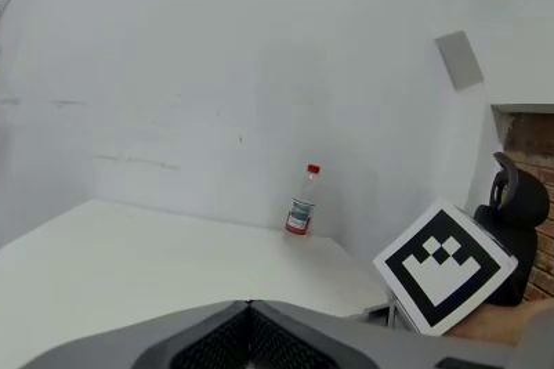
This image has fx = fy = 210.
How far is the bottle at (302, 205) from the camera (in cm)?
58.3
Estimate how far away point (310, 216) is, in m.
0.565
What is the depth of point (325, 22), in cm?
55.4
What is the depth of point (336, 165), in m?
0.660
